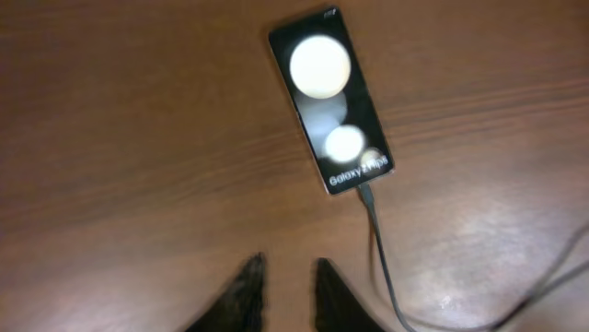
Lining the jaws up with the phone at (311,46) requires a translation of 1.5 centimeters right and 5.1 centimeters up.
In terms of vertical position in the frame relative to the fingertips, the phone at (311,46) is further up.
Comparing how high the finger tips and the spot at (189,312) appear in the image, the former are higher.
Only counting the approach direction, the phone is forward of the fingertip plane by 22.3 centimeters.
